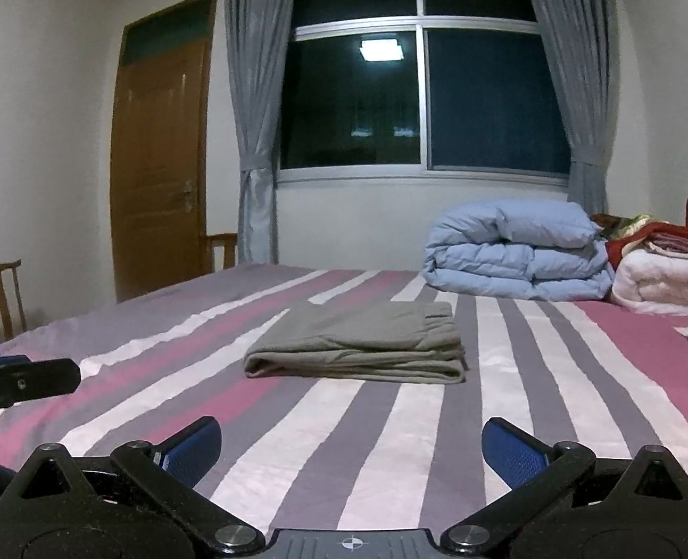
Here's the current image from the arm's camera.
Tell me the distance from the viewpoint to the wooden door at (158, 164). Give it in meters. ~2.36 m
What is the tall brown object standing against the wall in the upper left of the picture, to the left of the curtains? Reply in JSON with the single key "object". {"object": "door"}
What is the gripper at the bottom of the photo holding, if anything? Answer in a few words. Nothing, it's empty
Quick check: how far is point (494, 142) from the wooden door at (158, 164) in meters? ~2.06 m
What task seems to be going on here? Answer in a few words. Folding cloth on a bed
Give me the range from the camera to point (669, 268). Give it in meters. ~0.82 m
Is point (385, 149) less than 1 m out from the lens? no
